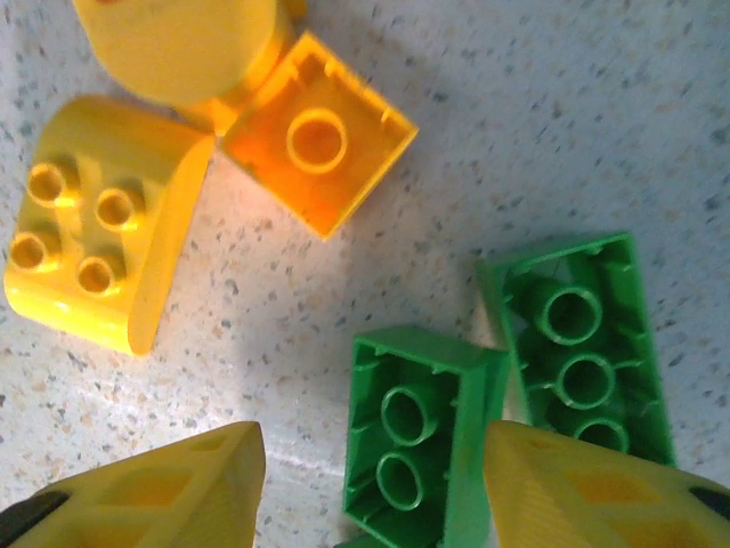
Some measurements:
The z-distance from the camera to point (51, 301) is 4.1 in.
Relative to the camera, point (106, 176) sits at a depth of 4.0 in.
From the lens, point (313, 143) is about 3.9 in away.
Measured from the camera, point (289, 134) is 3.8 in away.
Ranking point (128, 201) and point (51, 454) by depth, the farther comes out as point (51, 454).
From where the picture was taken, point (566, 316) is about 4.2 in away.
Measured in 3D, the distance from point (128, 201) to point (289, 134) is 1.5 in.
